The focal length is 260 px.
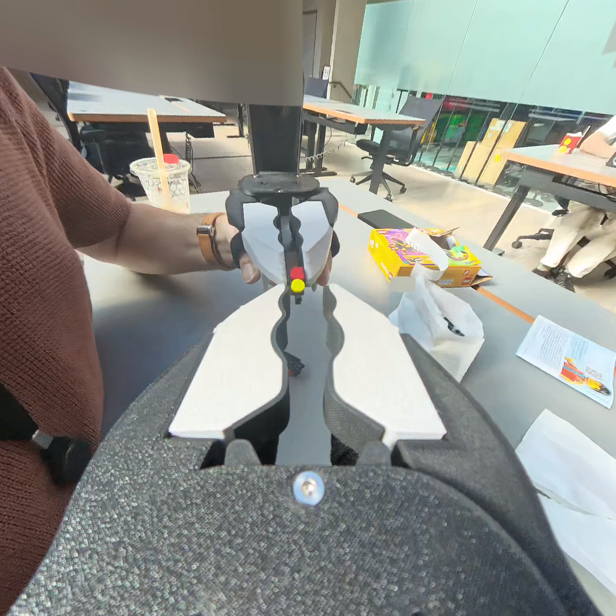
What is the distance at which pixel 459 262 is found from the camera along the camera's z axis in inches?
17.94

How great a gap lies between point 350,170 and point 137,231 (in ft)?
12.56

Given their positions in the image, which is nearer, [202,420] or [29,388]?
[202,420]

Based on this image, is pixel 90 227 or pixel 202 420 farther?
pixel 90 227

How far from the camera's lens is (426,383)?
0.08 metres

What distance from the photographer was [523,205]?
3.14m

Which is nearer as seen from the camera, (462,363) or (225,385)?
(225,385)

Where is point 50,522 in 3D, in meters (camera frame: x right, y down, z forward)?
(-0.186, 0.155, 0.188)

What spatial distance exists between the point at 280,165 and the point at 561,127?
4.17 m

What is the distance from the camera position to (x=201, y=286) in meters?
0.42

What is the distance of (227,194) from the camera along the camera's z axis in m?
0.72

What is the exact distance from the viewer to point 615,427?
0.976 feet

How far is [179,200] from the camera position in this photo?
19.35 inches

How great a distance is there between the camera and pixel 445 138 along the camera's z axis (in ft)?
12.41

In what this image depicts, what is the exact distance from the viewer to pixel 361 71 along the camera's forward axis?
440.8cm

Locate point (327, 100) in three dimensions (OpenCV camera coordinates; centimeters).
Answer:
(22.2, -238.9, 301.2)

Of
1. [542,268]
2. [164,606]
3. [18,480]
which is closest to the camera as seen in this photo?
[164,606]

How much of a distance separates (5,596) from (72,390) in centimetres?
12.3

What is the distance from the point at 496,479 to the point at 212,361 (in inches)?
3.02

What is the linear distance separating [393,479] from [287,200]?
0.22m

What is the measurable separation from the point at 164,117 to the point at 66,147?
1.49m

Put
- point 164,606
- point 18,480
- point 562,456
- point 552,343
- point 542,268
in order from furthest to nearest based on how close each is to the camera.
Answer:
1. point 542,268
2. point 552,343
3. point 562,456
4. point 18,480
5. point 164,606

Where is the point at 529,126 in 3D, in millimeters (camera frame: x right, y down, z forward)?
(2567, -2095, 3019)
